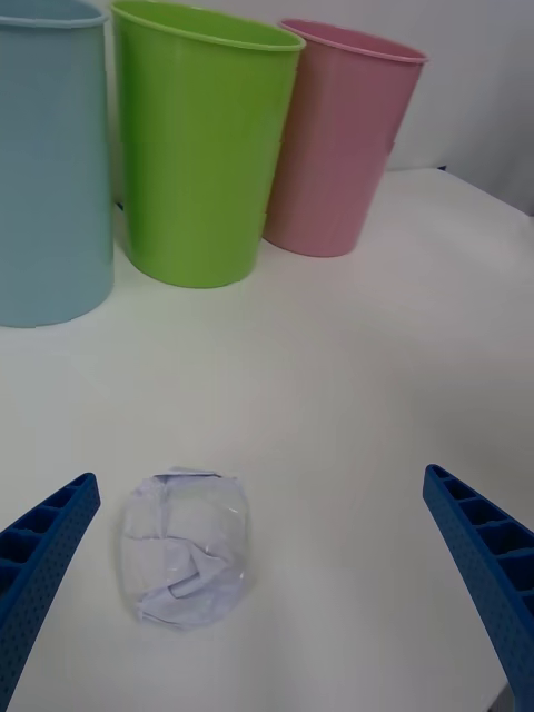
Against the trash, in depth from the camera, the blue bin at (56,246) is farther.
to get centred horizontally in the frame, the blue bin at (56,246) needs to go right.
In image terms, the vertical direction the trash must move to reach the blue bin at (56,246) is up.
